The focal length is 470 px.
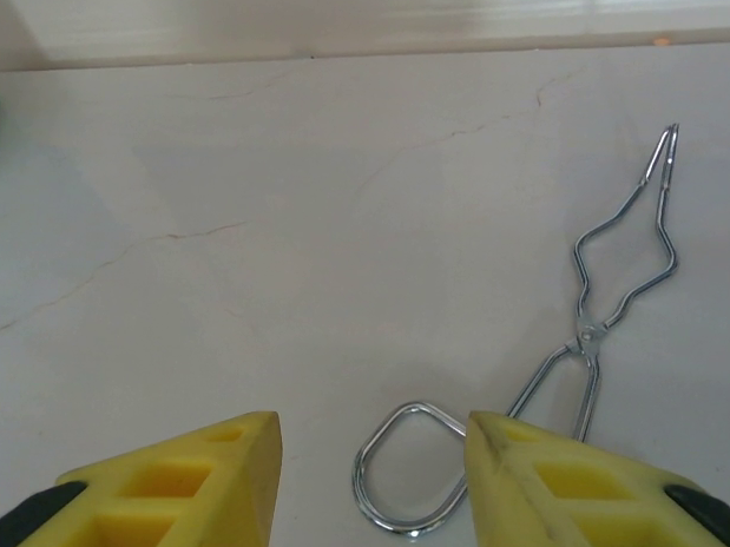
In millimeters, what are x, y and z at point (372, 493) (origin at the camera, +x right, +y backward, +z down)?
(3, -163, 77)

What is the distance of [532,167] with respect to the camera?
0.265 m

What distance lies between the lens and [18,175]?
358 mm

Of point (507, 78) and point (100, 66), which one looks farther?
point (100, 66)

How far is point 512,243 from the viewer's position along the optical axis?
0.230m

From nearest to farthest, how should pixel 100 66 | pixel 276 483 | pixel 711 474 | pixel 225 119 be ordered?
pixel 276 483 < pixel 711 474 < pixel 225 119 < pixel 100 66

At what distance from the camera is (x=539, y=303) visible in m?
0.204

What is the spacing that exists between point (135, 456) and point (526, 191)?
0.232 metres

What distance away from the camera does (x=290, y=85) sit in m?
0.385

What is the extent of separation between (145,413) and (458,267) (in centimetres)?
15.6

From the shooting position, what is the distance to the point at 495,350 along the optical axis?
0.192 metres

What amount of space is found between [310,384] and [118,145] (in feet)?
0.926

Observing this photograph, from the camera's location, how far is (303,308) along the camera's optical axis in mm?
224

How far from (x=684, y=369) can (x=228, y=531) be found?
178mm

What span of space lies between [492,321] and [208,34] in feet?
1.413

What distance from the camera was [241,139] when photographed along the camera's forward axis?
13.37 inches

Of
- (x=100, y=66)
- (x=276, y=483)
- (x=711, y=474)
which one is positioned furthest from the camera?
(x=100, y=66)

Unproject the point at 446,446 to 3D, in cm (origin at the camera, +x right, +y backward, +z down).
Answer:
(3.0, -16.9, 6.3)

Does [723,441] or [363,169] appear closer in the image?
[723,441]

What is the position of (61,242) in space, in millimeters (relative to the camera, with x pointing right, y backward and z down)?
(-191, -290, -20)

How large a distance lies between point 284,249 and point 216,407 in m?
0.093

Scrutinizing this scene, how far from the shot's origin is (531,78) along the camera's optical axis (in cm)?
33.3

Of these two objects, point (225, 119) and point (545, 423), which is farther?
point (225, 119)
